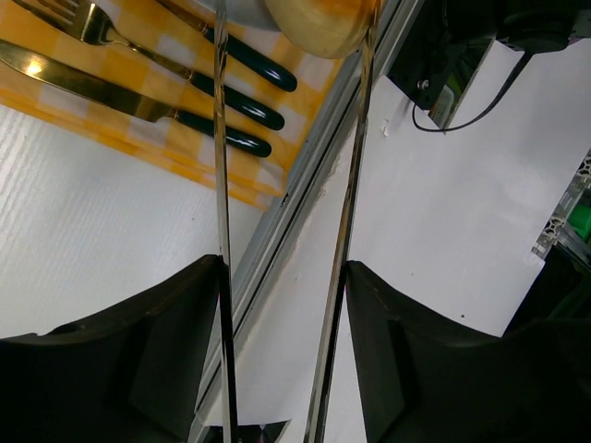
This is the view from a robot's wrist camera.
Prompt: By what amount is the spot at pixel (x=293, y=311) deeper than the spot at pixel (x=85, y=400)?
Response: 33.6cm.

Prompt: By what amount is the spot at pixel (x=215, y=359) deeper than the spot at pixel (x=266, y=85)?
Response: 8.2cm.

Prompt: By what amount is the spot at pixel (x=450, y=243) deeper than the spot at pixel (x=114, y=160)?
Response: 25.3cm.

